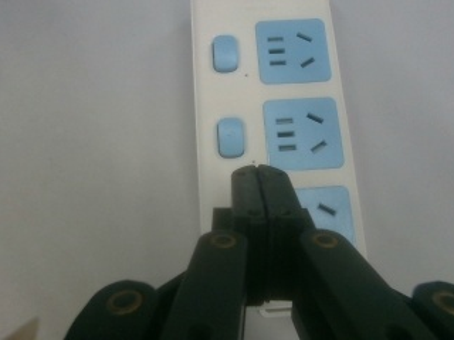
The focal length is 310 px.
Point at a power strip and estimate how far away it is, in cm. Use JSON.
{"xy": [270, 102], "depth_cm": 14.3}
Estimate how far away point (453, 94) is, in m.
0.176
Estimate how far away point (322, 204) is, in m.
0.134
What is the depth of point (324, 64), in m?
0.147
